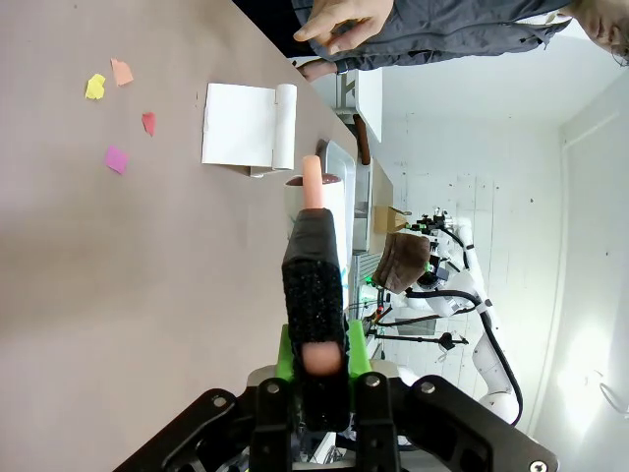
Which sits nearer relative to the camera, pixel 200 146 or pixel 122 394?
pixel 122 394

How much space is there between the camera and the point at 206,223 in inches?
16.59

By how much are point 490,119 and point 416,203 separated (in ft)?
4.392

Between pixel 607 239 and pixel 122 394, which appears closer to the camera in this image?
pixel 122 394

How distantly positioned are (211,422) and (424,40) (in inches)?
31.95

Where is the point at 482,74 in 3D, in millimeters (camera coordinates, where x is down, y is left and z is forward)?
(-1590, -1417, 2634)

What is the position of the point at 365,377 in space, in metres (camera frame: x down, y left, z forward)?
(0.041, -0.015, 0.113)

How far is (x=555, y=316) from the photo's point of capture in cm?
354.8

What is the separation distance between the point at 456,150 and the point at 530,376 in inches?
114.51

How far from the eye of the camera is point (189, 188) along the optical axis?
382mm

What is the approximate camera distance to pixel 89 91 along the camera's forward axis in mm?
231

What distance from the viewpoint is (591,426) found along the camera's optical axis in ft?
7.301

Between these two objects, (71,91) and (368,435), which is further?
(71,91)

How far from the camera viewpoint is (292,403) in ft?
0.342

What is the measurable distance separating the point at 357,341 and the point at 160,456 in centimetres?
8.3

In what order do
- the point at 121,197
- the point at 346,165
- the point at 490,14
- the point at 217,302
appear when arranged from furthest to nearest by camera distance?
the point at 346,165 → the point at 490,14 → the point at 217,302 → the point at 121,197

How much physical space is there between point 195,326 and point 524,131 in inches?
166.65

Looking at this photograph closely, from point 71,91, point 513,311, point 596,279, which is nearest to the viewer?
point 71,91

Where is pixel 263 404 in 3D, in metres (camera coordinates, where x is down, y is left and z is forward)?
(0.045, 0.017, 0.099)

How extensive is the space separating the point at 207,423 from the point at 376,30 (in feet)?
1.536

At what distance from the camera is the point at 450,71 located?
271.5cm

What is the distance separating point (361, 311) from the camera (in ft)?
7.217

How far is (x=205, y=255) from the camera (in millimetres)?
423
